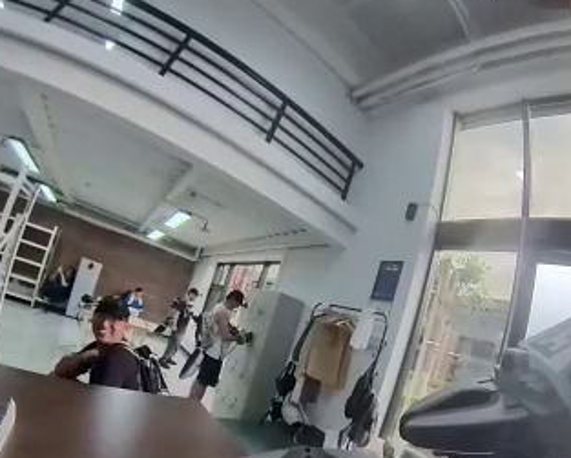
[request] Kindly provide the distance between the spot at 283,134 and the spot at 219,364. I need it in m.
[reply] 2.850 meters
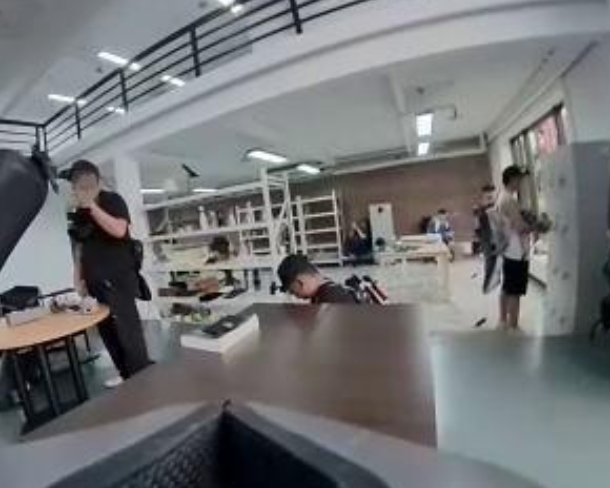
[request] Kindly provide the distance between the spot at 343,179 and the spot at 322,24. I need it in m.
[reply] 4.862 meters
